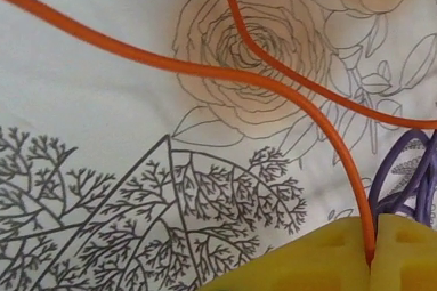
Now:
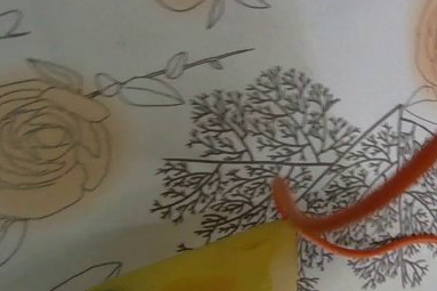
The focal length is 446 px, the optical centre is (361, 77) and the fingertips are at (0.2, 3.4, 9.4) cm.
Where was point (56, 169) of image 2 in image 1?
out of view
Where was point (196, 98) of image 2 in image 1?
out of view
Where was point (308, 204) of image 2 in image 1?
[58, 278]
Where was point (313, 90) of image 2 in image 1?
[35, 145]
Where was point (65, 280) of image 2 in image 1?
out of view
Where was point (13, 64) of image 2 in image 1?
out of view
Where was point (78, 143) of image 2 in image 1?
out of view
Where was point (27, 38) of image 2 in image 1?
out of view
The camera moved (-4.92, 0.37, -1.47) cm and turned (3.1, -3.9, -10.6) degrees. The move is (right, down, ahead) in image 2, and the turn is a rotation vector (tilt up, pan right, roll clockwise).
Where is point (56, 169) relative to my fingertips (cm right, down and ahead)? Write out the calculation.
Match in image 1: out of view, so can't triangulate
Depth ≈ 8.4 cm
Right of the camera = (x - centre x) × depth / focal length = (56 - 361) × 8.4 / 446 = -5.7 cm
Down from the camera = (y - centre y) × depth / focal length = (169 - 77) × 8.4 / 446 = 1.7 cm
From the fingertips = (right, down, depth) - fingertips = (-5.7, 1.7, 8.4) - (0.2, 3.4, 9.4) = (-5.9, -1.7, -1.0) cm
Between the fingers? no
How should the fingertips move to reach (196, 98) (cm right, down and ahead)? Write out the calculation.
Match in image 1: out of view, so can't triangulate
Depth ≈ 9.5 cm
Right of the camera = (x - centre x) × depth / focal length = (196 - 361) × 9.5 / 446 = -3.5 cm
Down from the camera = (y - centre y) × depth / focal length = (98 - 77) × 9.5 / 446 = 0.4 cm
From the fingertips = (right, down, depth) - fingertips = (-3.5, 0.4, 9.5) - (0.2, 3.4, 9.4) = (-3.7, -3.0, 0.1) cm
Between the fingers? no
